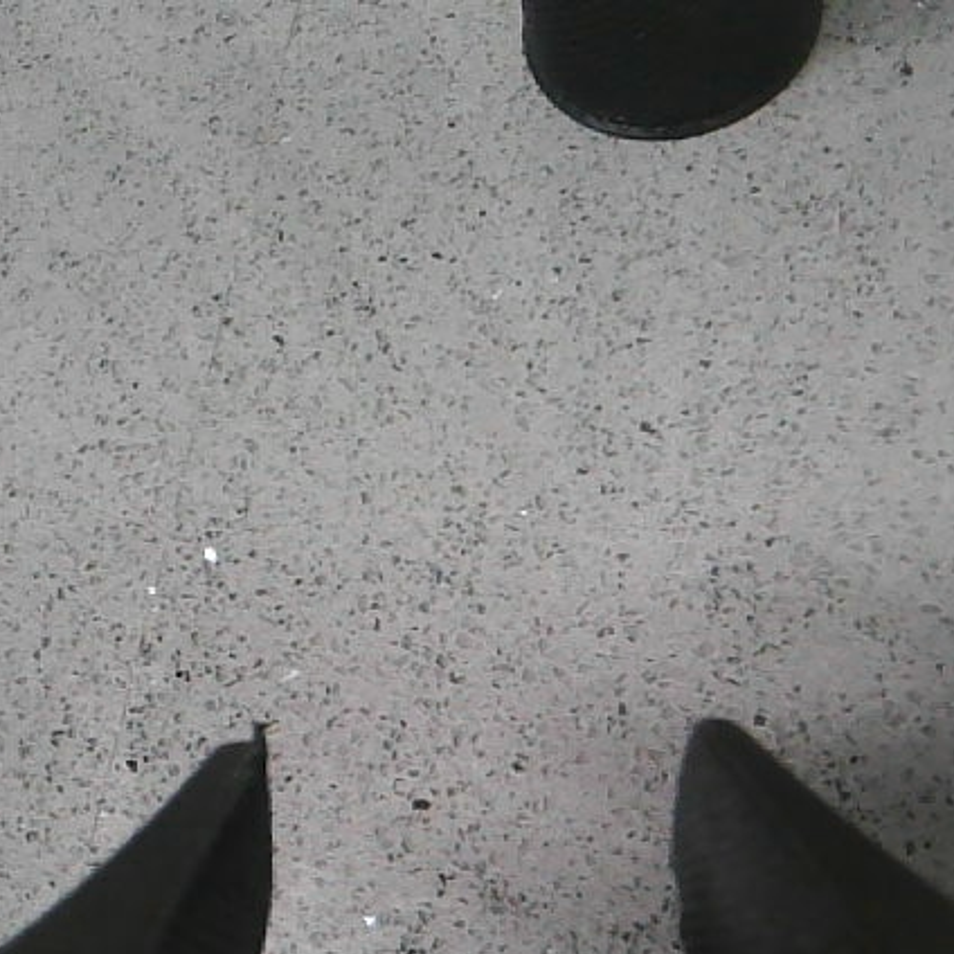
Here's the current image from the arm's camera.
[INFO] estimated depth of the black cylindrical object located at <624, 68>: 285 mm
